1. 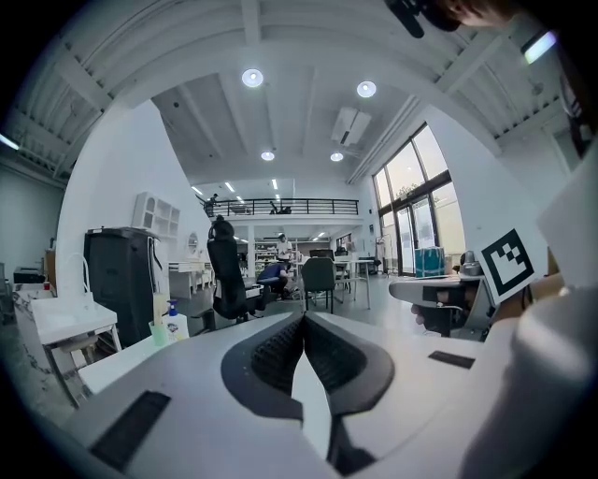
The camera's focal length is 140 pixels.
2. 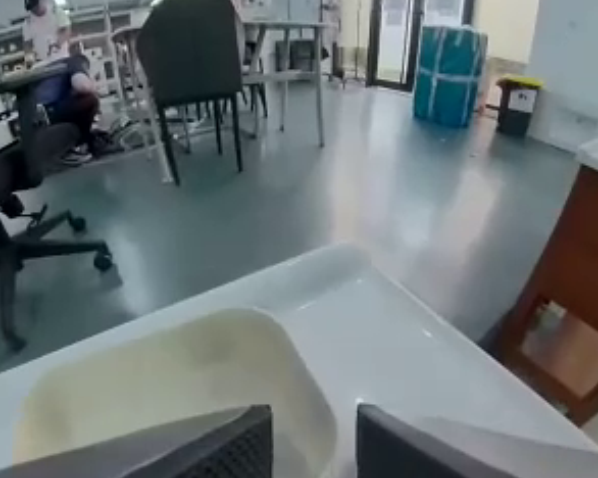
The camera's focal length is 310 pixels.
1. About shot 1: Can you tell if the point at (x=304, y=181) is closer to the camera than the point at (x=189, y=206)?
no
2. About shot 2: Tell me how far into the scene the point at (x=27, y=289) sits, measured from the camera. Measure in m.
The point at (x=27, y=289) sits about 0.83 metres away.
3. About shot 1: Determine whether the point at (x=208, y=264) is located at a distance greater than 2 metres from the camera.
yes
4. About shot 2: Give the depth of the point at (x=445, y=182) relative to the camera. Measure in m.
It's about 1.49 metres away.
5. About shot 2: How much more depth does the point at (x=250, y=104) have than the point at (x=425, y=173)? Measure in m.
by 1.48 metres
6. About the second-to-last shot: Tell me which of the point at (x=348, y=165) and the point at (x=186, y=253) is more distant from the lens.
My answer is the point at (x=348, y=165).
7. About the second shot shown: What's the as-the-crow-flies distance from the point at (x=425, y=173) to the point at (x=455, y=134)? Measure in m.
It comes to 1.15 metres.
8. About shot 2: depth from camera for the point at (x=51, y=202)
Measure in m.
Maybe 1.39 metres.
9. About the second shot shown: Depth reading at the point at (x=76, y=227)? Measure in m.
Somewhere near 1.13 metres.
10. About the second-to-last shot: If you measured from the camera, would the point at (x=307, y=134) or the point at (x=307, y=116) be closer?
It looks like the point at (x=307, y=116) is nearer.
